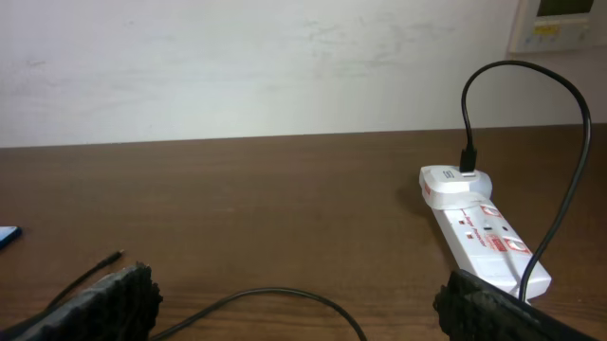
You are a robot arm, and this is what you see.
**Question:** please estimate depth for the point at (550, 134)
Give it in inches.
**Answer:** around 22 in

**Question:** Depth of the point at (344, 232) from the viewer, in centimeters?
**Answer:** around 37 cm

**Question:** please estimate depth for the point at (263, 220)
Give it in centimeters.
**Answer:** around 40 cm

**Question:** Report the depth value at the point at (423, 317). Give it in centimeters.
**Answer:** around 27 cm

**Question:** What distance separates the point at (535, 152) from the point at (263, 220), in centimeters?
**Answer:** around 47 cm

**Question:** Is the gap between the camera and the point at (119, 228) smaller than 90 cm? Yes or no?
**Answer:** yes

